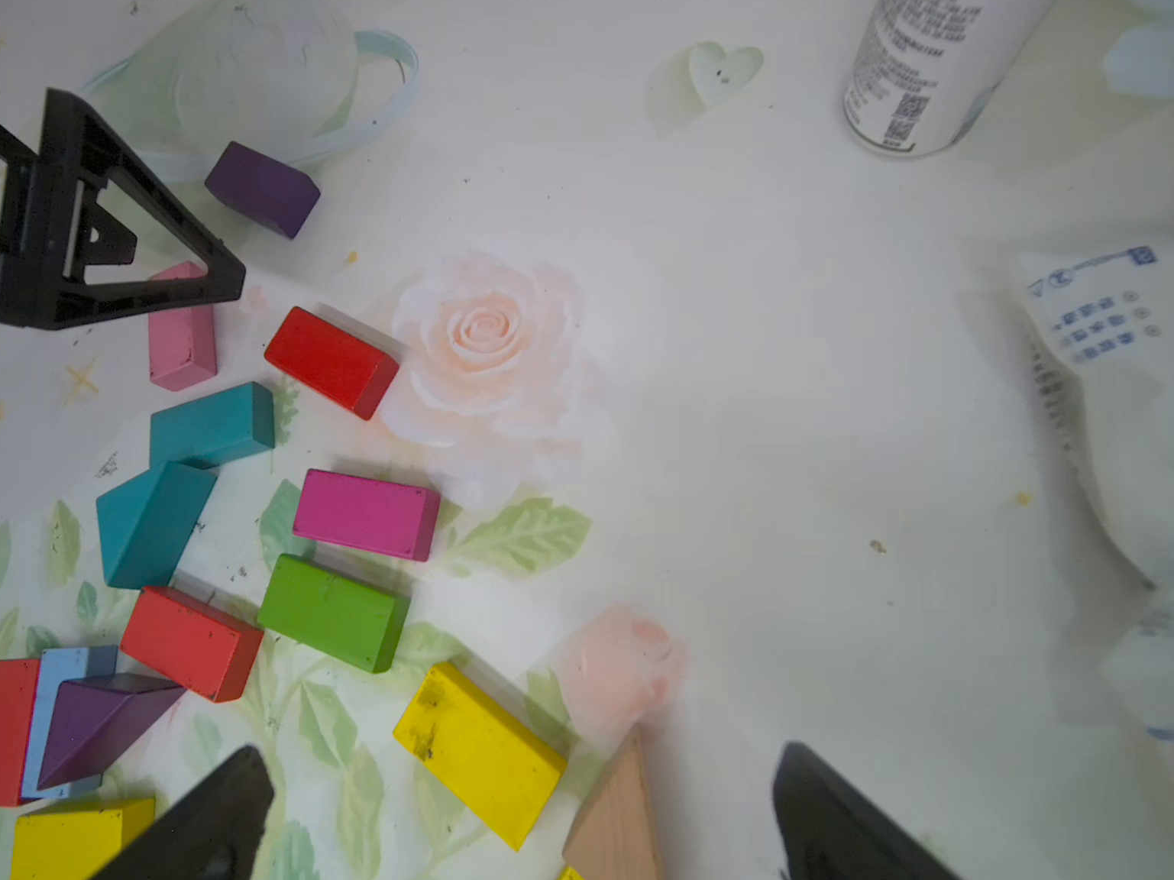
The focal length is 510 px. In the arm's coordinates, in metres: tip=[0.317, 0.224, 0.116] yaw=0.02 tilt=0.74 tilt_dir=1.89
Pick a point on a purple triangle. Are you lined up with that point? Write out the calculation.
Purple triangle: at (101, 725)
Spot straight below the gripper: (593, 685)
Offset right in the picture ≈ -0.202 m
Offset up in the picture ≈ -0.020 m
Picture right, in the arm's axes = (cos(yaw), sin(yaw)) = (cos(0.02), sin(0.02)) = (1.000, 0.020)
Picture up, in the arm's axes = (-sin(yaw), cos(yaw)) = (-0.020, 1.000)
Move = offset right × picture right + offset up × picture up = -0.202 × (1.000, 0.020) + (-0.020) × (-0.020, 1.000) = (-0.202, -0.024) m
Target = tip + move = (0.317, 0.224) + (-0.202, -0.024) = (0.115, 0.200) m
Distance to move = √((-0.202)² + (-0.024)²) = 0.203 m
Lined up (within 0.02 m)? 0.203 ≥ 0.02, so no
